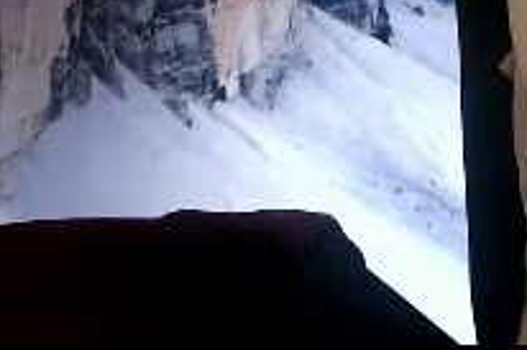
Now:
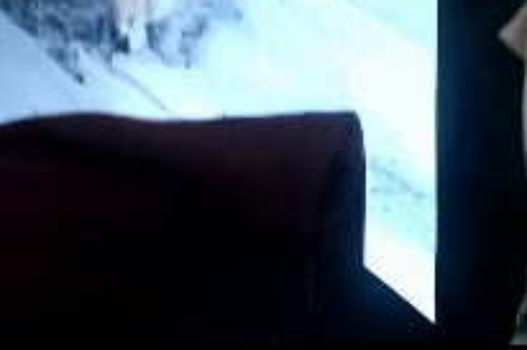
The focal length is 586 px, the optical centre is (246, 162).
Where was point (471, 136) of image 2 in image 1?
[472, 155]
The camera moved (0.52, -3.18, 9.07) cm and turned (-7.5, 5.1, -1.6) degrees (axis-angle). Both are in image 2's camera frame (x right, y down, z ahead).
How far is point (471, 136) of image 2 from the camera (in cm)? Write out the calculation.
In image 1: (472, 155)
Lens distortion: small
Without the rotation = (472, 155) rotated by (7.5, -5.1, 1.6) degrees = (417, 85)
Disparity in x = 417 - 471 = -54 px
Pixels from centre = 417 - 246 = 171 px
Depth = (focal length * move right - pixels from centre * move ahead) / disparity = (586 * 0.52 - 171 * 9.07) / (-54) = (304.72 - 1550.97) / (-54) = -1246.25 / (-54) = 23.1 cm
